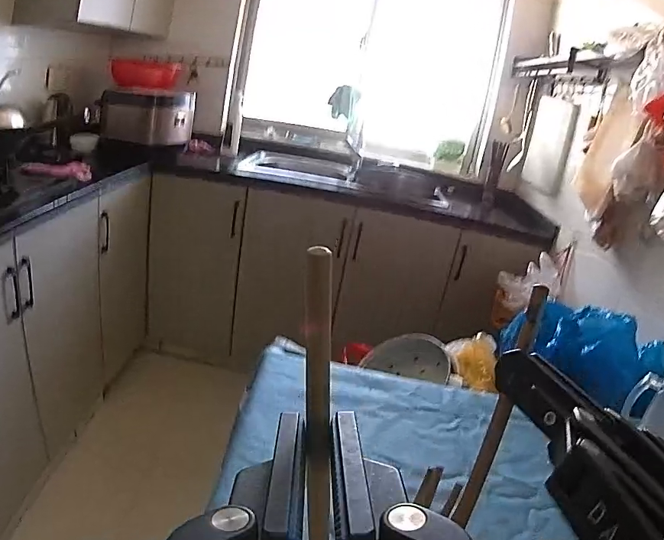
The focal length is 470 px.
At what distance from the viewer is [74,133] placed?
1.542 meters

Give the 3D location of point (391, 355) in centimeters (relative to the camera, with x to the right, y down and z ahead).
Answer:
(13.6, 19.2, 105.1)

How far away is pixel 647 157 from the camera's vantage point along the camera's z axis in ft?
2.976

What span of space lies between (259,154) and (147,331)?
0.858 m

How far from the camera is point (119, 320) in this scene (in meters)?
1.504

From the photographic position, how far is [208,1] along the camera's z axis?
5.940 ft

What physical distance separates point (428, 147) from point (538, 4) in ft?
2.853

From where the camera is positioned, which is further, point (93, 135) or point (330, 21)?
point (330, 21)

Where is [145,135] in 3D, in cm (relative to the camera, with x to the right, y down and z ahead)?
(-62.6, -46.3, 146.1)

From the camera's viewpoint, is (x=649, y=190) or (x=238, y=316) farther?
(x=238, y=316)

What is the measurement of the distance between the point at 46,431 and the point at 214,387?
69.4 cm

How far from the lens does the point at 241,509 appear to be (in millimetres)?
78

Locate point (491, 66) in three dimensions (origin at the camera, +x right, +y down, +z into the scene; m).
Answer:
(0.721, -0.925, 1.902)

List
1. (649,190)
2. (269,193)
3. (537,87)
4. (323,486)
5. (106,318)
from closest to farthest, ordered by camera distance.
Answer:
1. (323,486)
2. (649,190)
3. (106,318)
4. (269,193)
5. (537,87)

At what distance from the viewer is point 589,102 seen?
1.338m

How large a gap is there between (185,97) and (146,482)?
127.0cm

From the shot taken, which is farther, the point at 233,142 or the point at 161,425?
the point at 233,142

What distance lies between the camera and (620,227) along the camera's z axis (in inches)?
42.38

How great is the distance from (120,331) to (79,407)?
0.341 meters

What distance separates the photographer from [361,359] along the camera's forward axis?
1061 mm

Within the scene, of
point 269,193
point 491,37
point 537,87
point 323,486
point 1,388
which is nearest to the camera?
point 323,486

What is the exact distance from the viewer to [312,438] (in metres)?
0.115

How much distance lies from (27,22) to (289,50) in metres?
1.165
